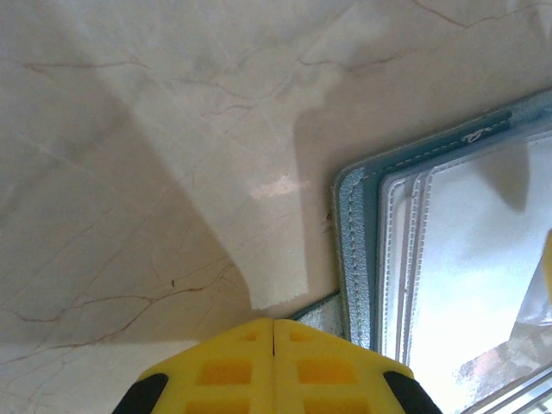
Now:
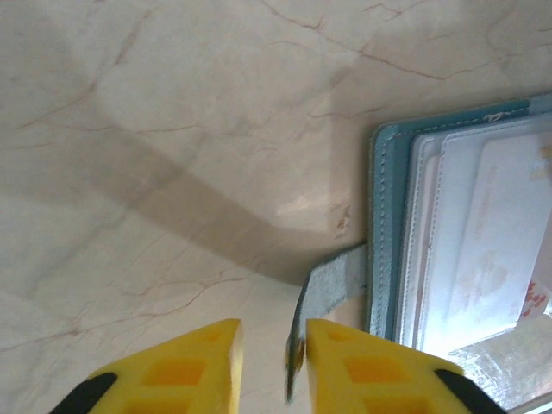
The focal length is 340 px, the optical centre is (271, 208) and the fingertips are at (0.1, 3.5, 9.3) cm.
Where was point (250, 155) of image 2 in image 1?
[214, 115]
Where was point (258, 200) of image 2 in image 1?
[225, 181]
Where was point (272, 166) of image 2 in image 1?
[245, 132]
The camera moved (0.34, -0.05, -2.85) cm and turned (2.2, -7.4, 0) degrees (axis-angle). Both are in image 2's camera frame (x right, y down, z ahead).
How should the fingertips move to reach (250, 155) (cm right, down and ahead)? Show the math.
Match in image 1: (214, 115)
Lens distortion: small
Corrected for the turn = (214, 115) rotated by (-2.2, 7.4, 0) degrees = (259, 130)
Parallax in y = 130 − 155 = -25 px
Pixels from centre = 130 − 208 = -78 px
Depth = (focal length × move down − pixels from centre × move ahead) / parallax = (340 × (-0.05) − (-78) × (-2.85)) / (-25) = (-17 − 222.3) / (-25) = -239.3 / (-25) = 9.6 cm
Right of the camera = (x − centre x) × depth / focal length = (250 − 271) × 9.6 / 340 = -0.6 cm
Down from the camera = (y − centre y) × depth / focal length = (155 − 208) × 9.6 / 340 = -1.5 cm
From the fingertips = (right, down, depth) − fingertips = (-0.6, -1.5, 9.6) − (0.1, 3.5, 9.3) = (-0.7, -5.0, 0.3) cm
Would closing now pinch that exact spot? no
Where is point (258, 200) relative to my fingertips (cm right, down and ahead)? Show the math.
Match in image 1: (225, 181)
Lens distortion: small
Corrected for the turn = (225, 181) rotated by (-2.2, 7.4, 0) degrees = (269, 194)
Parallax in x = 269 − 258 = 11 px
Pixels from centre = 269 − 271 = -2 px
Depth = (focal length × move right − pixels from centre × move ahead) / parallax = (340 × 0.34 − (-2) × (-2.85)) / 11 = (115.6 − 5.7) / 11 = 109.9 / 11 = 10.0 cm
Right of the camera = (x − centre x) × depth / focal length = (258 − 271) × 10.0 / 340 = -0.4 cm
Down from the camera = (y − centre y) × depth / focal length = (200 − 208) × 10.0 / 340 = -0.2 cm
From the fingertips = (right, down, depth) − fingertips = (-0.4, -0.2, 10.0) − (0.1, 3.5, 9.3) = (-0.5, -3.7, 0.7) cm
Would closing now pinch that exact spot? no
